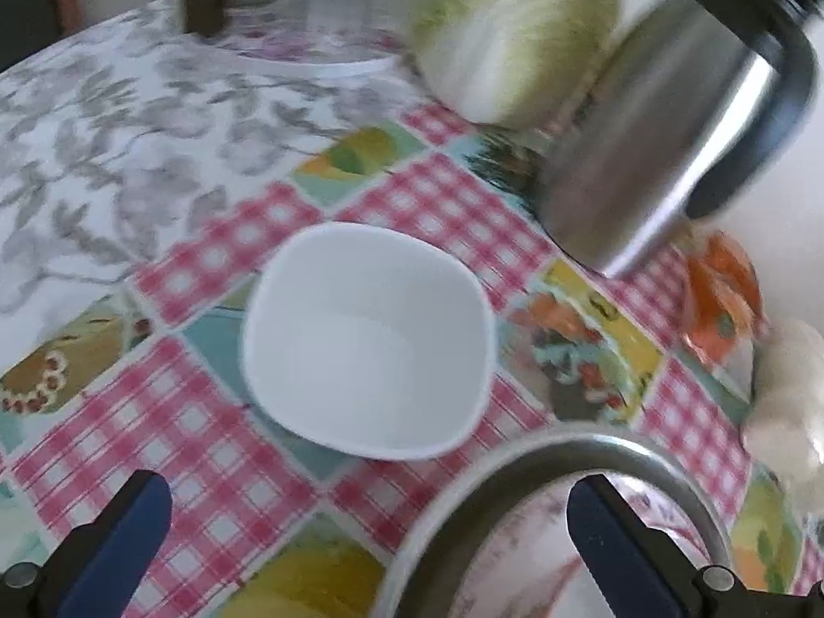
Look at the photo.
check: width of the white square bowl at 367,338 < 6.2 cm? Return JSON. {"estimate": false}
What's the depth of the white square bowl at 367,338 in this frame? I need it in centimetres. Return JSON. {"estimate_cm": 27.3}
